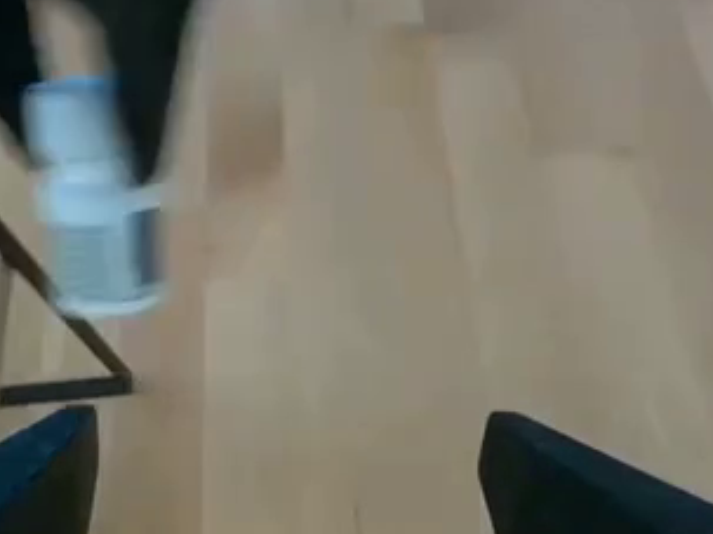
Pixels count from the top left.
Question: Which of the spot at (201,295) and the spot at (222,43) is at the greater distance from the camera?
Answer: The spot at (222,43)

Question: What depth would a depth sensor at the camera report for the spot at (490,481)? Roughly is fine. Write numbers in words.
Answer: Eleven centimetres

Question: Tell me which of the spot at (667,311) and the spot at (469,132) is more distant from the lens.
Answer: The spot at (469,132)

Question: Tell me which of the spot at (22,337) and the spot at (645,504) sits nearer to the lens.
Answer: The spot at (645,504)

